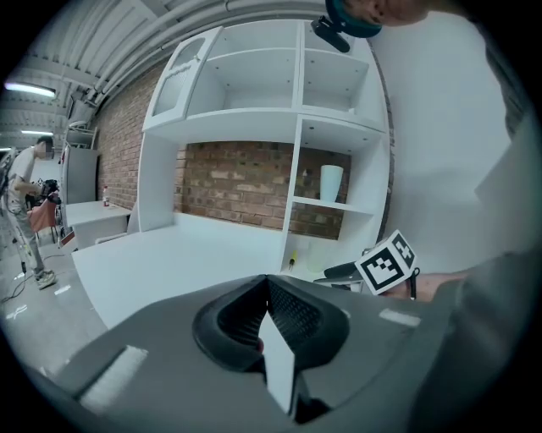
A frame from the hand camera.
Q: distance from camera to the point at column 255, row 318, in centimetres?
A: Close to 8.8 centimetres.
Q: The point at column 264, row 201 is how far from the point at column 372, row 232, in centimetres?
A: Estimated: 51.0 centimetres.
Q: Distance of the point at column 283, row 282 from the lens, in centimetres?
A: Maybe 9.1 centimetres.
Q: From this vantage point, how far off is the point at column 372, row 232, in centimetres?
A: The point at column 372, row 232 sits about 33.2 centimetres away.
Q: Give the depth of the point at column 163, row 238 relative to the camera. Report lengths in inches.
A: Roughly 20.1 inches from the viewpoint.
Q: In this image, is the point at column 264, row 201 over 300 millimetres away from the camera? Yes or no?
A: yes
